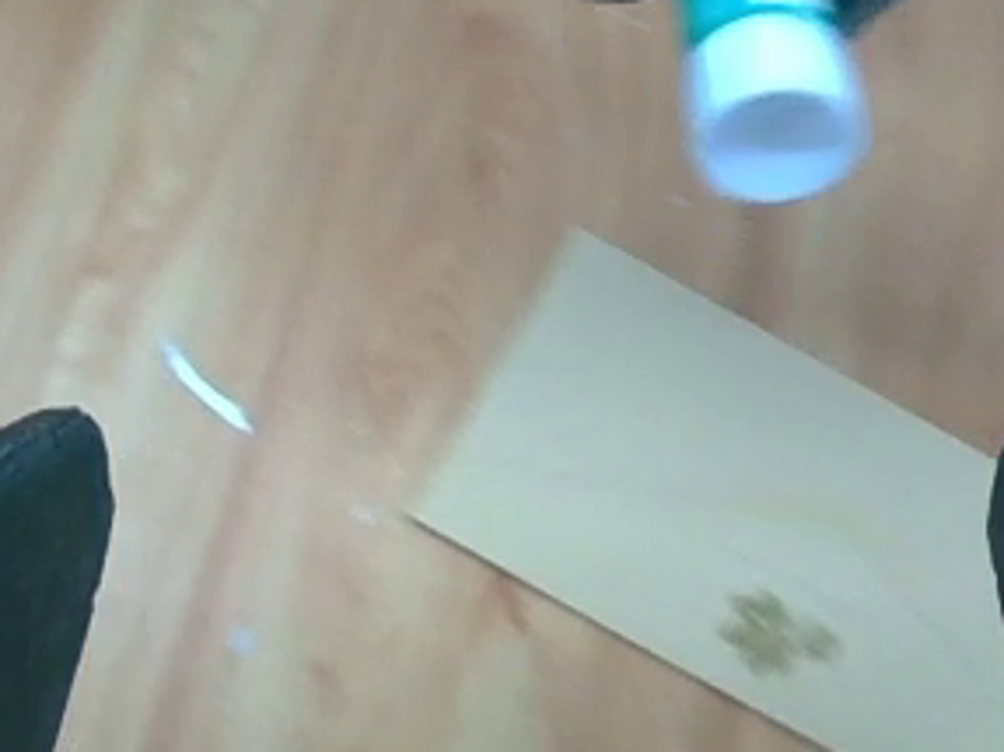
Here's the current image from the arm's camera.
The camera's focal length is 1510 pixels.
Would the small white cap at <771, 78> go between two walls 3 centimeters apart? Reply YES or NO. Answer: YES
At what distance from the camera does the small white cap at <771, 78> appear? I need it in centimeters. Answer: 17
